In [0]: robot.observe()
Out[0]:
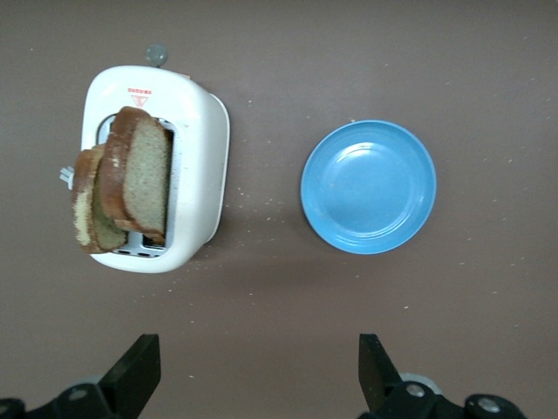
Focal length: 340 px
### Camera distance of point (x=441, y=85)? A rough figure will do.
50 centimeters

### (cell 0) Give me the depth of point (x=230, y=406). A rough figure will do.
58 centimeters

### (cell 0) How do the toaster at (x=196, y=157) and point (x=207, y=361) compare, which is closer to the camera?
the toaster at (x=196, y=157)

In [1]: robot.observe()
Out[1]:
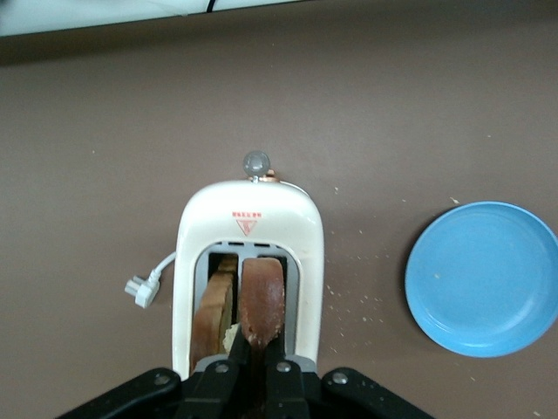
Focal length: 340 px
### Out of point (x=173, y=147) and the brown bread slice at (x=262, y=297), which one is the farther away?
point (x=173, y=147)

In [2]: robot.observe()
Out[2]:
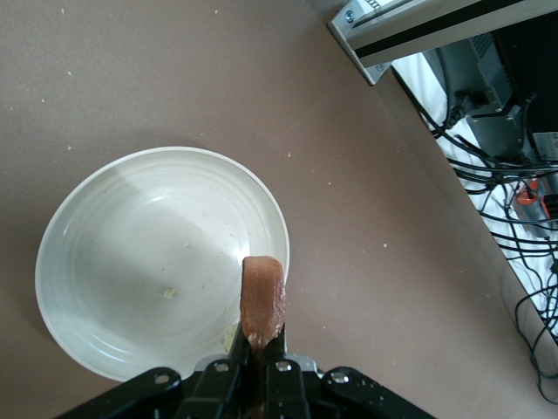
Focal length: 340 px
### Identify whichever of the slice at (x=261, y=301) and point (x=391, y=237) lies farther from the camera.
point (x=391, y=237)

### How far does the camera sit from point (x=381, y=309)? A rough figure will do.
44 centimeters

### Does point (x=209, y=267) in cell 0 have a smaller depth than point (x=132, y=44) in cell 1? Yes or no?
no

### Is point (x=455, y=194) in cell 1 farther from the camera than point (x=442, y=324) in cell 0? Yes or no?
no

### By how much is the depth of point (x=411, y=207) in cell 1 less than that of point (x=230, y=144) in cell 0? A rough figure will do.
7 centimeters

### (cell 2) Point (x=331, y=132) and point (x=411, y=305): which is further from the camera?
point (x=411, y=305)

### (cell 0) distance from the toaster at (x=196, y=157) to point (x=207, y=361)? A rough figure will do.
38 centimeters

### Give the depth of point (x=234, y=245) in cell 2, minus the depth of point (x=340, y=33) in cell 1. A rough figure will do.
-11 centimeters

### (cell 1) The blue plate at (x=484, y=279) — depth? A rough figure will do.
43 centimeters

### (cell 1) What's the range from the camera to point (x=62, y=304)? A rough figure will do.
45 centimeters

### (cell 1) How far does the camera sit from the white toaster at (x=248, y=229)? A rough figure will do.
28 centimeters

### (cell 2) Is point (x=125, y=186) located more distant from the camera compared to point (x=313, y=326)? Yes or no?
no

